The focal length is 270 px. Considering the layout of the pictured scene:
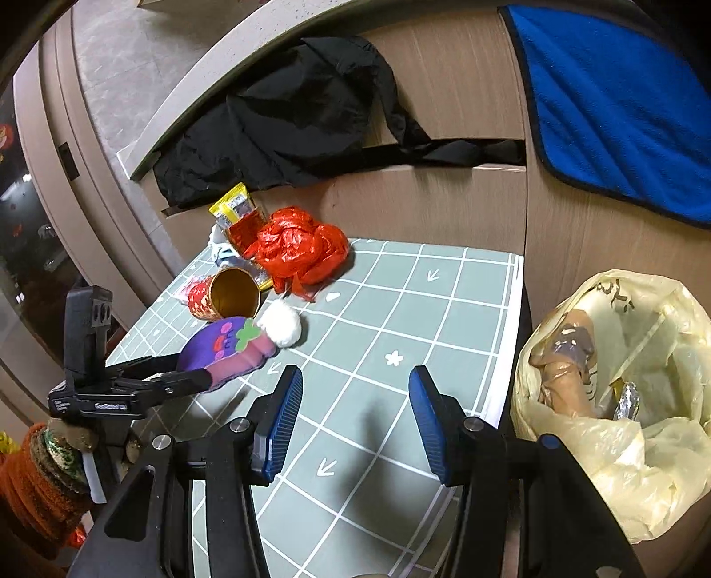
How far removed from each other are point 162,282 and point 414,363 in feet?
2.953

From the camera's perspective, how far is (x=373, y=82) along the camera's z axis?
0.191 meters

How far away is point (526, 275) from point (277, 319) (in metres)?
0.277

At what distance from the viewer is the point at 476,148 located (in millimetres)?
212

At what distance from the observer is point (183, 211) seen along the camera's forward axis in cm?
59.1

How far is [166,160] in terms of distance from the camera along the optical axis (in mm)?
448

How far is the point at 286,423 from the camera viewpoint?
88mm

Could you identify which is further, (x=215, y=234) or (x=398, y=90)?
(x=215, y=234)

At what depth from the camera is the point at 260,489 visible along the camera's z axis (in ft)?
0.520

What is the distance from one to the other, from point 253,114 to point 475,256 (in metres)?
0.326

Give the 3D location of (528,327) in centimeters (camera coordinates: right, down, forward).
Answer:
(22.5, 3.3, 30.1)

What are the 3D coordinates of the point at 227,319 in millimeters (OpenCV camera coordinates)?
(-135, 19, 270)

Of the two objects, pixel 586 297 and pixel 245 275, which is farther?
pixel 245 275

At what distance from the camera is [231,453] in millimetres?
62

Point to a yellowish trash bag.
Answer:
(622, 400)

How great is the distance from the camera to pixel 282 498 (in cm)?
15.1

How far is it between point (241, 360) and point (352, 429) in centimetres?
12.3

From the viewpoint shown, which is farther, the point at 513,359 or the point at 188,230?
the point at 188,230
